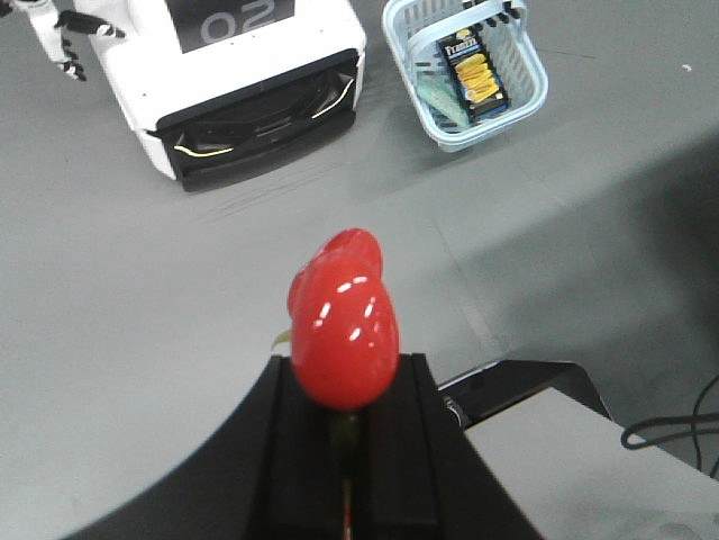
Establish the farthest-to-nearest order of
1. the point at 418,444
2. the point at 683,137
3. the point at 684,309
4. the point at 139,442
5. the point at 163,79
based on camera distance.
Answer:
the point at 683,137 → the point at 684,309 → the point at 139,442 → the point at 163,79 → the point at 418,444

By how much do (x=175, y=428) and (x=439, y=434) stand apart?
104.8 centimetres

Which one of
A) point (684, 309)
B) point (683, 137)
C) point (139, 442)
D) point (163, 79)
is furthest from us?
point (683, 137)

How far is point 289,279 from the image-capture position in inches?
44.32

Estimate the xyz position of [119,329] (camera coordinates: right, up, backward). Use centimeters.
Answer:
(-43.2, -16.4, -108.4)

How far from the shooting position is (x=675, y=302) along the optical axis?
3.794 feet

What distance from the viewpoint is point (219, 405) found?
1056 mm

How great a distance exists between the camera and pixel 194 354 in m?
1.077

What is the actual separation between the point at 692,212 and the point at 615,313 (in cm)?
30.8

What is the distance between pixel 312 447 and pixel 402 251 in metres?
1.078

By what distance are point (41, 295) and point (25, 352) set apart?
0.112 meters

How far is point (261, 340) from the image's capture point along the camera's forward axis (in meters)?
1.092

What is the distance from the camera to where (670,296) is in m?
1.162

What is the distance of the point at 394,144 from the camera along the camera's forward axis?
1228 millimetres

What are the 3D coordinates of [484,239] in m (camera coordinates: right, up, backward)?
(0.304, 0.012, -1.179)

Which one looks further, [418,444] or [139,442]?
[139,442]

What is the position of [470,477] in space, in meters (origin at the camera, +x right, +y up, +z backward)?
(0.019, -0.035, -0.084)

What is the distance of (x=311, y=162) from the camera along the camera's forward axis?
1202 millimetres

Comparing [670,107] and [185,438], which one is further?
[670,107]

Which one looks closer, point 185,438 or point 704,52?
point 185,438

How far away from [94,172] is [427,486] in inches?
48.15

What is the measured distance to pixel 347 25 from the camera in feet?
3.177

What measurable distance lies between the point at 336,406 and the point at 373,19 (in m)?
1.336
